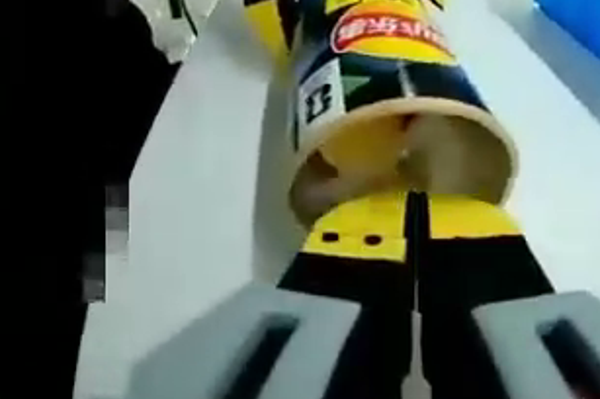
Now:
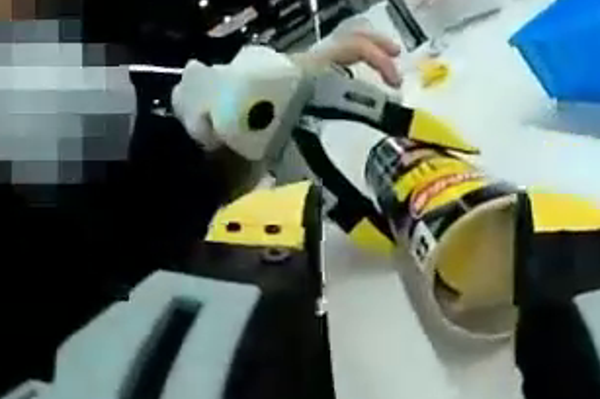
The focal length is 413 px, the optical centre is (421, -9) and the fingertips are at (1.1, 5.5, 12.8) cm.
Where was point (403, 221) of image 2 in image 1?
[315, 41]
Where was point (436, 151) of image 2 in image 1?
out of view
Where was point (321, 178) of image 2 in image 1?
out of view
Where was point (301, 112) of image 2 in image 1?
out of view
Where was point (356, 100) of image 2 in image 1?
out of view
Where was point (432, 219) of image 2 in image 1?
[353, 70]
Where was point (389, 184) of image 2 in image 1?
out of view
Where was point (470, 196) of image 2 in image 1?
[416, 70]
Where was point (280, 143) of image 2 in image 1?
out of view
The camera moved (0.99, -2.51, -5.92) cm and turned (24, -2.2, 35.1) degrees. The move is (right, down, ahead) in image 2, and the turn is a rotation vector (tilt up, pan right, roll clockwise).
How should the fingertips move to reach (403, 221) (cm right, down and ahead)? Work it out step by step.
Match in image 1: (315, 41)
Lens distortion: too large to triangulate
Estimated depth: about 17.6 cm
Right of the camera: about -0.9 cm
Down from the camera: about 11.1 cm
From the fingertips = (right, down, depth) - fingertips = (-0.9, 11.1, 17.6) - (1.1, 5.5, 12.8) = (-2.0, 5.6, 4.8) cm
Between the fingers? no
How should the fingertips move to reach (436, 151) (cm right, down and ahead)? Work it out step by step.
Match in image 1: out of view, so can't triangulate
Estimated depth: about 24.7 cm
Right of the camera: about 0.9 cm
Down from the camera: about 10.1 cm
From the fingertips = (right, down, depth) - fingertips = (0.9, 10.1, 24.7) - (1.1, 5.5, 12.8) = (-0.2, 4.6, 11.9) cm
Between the fingers? no
